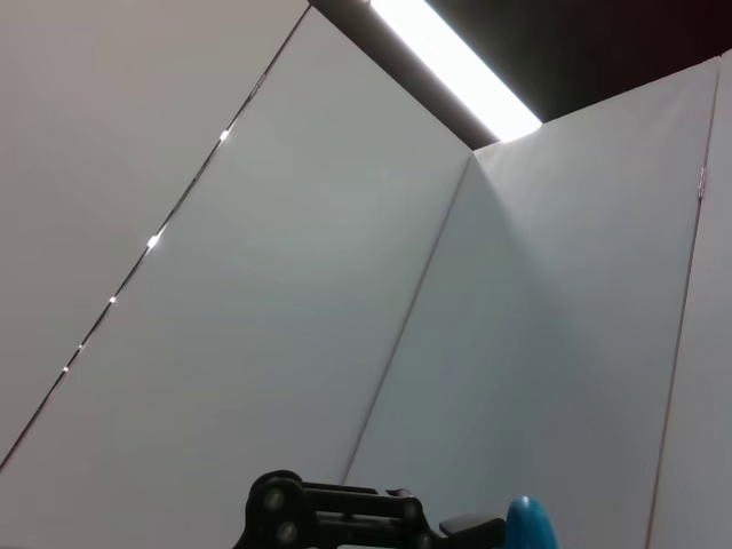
The estimated depth of the surface at column 494, row 73 from the camera is 304.1 centimetres.
Along the camera's viewing axis, the surface at column 278, row 460 is 84.6 centimetres out.
The estimated depth of the surface at column 440, row 149 from the camera is 112.4 centimetres.
Between the surface at column 631, row 265 and the surface at column 547, row 47, the one closer to the camera is the surface at column 631, row 265.
